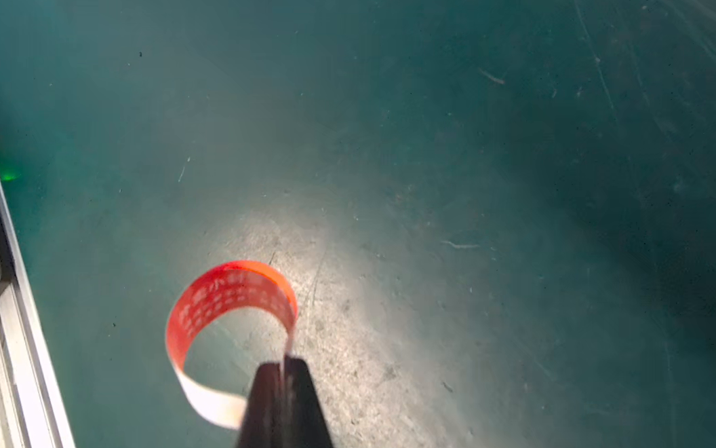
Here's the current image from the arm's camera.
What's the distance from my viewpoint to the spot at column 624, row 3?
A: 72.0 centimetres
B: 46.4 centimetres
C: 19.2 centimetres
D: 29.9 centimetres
C: 19.2 centimetres
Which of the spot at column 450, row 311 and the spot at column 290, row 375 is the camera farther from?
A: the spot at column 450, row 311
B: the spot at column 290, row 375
A: the spot at column 450, row 311
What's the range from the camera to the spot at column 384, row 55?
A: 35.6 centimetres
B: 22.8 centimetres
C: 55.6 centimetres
B: 22.8 centimetres
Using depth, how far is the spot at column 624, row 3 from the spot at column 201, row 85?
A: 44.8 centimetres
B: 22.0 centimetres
B: 22.0 centimetres
